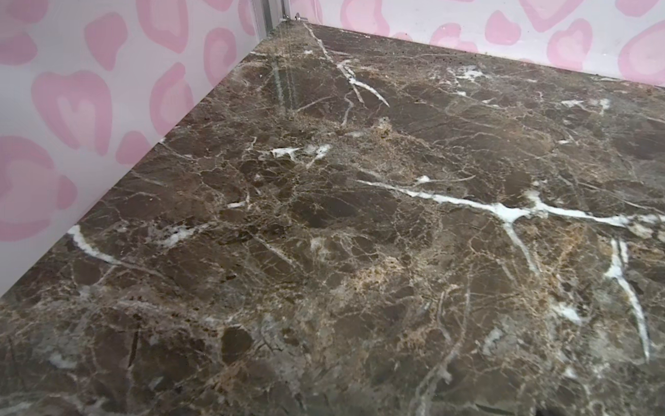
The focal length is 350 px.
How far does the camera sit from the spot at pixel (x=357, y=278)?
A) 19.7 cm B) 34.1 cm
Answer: A)
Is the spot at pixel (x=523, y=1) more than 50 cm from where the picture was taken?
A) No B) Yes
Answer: A)
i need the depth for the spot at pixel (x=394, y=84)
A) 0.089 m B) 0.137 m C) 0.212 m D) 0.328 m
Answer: D)
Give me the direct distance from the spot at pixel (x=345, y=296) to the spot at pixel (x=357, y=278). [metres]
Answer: 0.013 m
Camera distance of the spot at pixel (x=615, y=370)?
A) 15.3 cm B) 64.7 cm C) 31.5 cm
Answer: A)
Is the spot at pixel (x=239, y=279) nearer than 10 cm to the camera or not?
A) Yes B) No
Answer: B)
